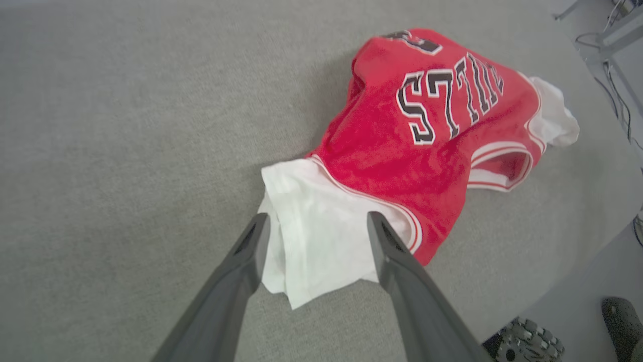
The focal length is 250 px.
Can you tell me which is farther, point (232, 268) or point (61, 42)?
point (61, 42)

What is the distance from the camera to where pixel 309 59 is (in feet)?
0.91

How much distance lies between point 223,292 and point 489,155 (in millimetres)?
279

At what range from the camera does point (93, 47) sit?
0.23 meters

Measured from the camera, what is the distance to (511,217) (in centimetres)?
28.9

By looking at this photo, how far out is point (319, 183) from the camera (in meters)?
0.20

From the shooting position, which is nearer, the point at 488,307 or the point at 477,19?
the point at 488,307

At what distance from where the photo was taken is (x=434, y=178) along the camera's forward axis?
0.23m

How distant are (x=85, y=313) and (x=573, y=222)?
0.55m

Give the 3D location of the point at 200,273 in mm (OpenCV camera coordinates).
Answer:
(-95, 80, 194)

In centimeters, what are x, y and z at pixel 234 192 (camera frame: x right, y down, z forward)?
(-7.5, 1.7, 21.6)

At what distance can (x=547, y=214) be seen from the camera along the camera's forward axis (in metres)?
0.31

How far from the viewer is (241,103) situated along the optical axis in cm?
24.2

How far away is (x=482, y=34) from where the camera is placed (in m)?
0.37

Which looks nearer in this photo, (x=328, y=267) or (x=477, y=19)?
(x=328, y=267)

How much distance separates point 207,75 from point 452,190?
26.2 cm

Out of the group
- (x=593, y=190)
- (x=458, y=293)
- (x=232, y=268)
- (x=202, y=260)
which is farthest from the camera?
(x=593, y=190)

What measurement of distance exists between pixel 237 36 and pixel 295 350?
1.032 ft

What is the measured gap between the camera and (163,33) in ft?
0.83

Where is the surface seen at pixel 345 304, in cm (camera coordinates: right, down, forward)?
(2.3, 11.7, 21.8)

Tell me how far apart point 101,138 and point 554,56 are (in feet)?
2.18

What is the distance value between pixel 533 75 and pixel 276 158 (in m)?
0.42

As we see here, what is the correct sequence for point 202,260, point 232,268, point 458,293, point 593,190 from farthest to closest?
point 593,190, point 458,293, point 202,260, point 232,268
